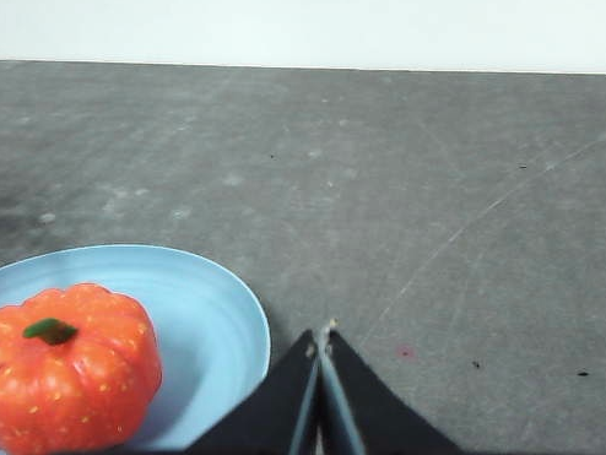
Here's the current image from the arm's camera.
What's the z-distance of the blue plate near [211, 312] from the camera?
31.9 cm
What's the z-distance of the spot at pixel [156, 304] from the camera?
33.2 cm
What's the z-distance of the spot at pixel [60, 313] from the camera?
24.5 cm
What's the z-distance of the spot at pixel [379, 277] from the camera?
35.2 cm
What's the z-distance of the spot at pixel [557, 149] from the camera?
50.4 cm
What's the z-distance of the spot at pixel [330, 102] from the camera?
63.2 cm
